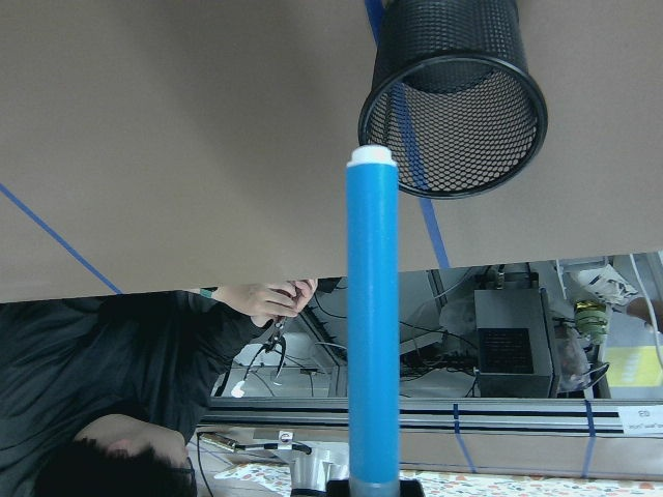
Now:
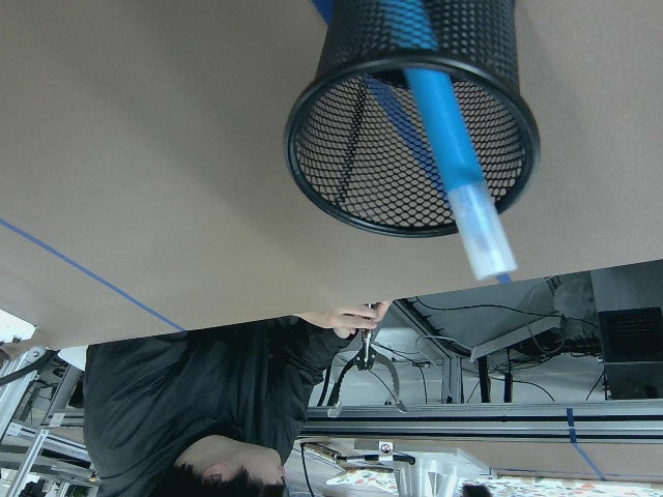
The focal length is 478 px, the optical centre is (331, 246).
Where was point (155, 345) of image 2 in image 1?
[67, 313]
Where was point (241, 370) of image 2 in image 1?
[152, 350]
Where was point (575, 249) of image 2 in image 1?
[508, 241]
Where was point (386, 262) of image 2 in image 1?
hidden
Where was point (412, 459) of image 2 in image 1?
[309, 449]
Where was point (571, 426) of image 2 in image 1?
[456, 419]
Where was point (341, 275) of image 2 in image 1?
[306, 247]
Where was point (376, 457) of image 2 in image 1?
[275, 445]
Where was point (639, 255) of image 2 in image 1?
[554, 252]
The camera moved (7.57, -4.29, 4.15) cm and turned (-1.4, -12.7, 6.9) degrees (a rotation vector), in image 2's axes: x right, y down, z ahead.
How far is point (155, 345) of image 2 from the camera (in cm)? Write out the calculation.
In image 1: (67, 313)
Lens distortion: small
Without the rotation = (67, 313) rotated by (1.4, 12.7, -6.9) degrees = (201, 318)
Parallax in x = 201 − 155 = 46 px
Pixels from centre = 201 − 331 = -130 px
Depth = (focal length × move right − pixels from centre × move ahead) ÷ parallax = (478 × 7.57 − (-130) × 4.15) ÷ 46 = (3618.46 − (-539.5)) ÷ 46 = 4157.96 ÷ 46 = 90.4 cm
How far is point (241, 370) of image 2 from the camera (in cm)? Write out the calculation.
In image 1: (152, 350)
Lens distortion: small
Without the rotation = (152, 350) rotated by (1.4, 12.7, -6.9) degrees = (278, 346)
Parallax in x = 278 − 241 = 37 px
Pixels from centre = 278 − 331 = -53 px
Depth = (focal length × move right − pixels from centre × move ahead) ÷ parallax = (478 × 7.57 − (-53) × 4.15) ÷ 37 = (3618.46 − (-219.95)) ÷ 37 = 3838.41 ÷ 37 = 103.7 cm
